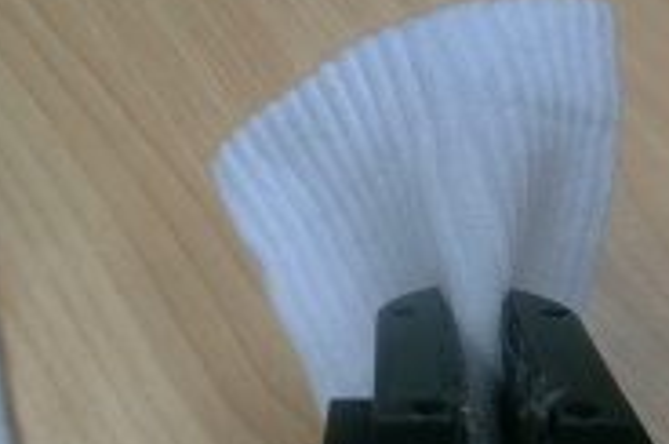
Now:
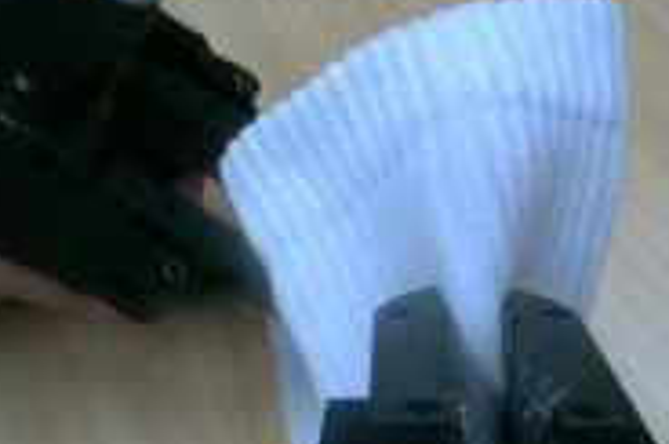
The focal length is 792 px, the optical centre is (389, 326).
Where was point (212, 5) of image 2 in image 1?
out of view
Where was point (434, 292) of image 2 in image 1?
moved
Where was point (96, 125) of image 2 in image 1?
out of view
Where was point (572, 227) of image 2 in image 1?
moved
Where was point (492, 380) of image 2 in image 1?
moved
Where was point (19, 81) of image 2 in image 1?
out of view
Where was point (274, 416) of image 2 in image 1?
out of view
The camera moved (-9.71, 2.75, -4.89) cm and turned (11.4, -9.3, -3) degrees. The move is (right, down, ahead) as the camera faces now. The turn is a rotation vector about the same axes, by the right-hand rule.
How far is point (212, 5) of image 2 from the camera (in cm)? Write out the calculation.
Match in image 1: out of view, so can't triangulate
Estimated depth ≈ 34.5 cm
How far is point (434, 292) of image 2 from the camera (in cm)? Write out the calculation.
Match in image 1: it moved, so can't triangulate
Estimated depth ≈ 9.9 cm
